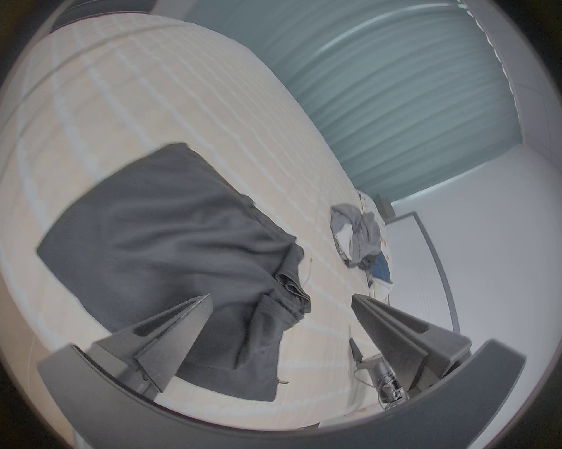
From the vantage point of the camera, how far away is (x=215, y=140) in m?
0.230

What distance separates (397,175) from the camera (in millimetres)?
1323

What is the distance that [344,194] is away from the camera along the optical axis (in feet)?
2.694

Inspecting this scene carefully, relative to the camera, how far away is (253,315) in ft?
0.550

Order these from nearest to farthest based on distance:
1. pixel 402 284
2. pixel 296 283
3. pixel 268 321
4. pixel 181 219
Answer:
pixel 181 219 < pixel 268 321 < pixel 296 283 < pixel 402 284

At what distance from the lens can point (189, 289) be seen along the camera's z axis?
128mm

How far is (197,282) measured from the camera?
136 mm

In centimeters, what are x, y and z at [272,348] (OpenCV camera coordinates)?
(-1.0, 16.9, 17.2)

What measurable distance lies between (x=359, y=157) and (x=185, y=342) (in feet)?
5.680

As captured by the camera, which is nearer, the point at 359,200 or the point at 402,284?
the point at 402,284

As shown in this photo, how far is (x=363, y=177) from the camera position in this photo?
148.8 centimetres

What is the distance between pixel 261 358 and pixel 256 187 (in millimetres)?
265

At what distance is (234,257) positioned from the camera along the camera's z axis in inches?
6.91

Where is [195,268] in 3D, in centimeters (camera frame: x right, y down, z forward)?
(-8.5, 4.4, 13.8)

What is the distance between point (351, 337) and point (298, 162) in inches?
22.25

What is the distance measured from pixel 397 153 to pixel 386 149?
12.0 centimetres

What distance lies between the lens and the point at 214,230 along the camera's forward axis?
0.548 feet

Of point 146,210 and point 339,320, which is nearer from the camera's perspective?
point 146,210

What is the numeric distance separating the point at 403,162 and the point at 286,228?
167.1 cm

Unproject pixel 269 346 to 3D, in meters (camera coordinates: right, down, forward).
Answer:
(-0.014, 0.162, 0.168)

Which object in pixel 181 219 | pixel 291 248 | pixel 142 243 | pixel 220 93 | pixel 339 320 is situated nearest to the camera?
pixel 142 243

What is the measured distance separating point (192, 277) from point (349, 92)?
5.400 feet

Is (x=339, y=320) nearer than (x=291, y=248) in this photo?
No
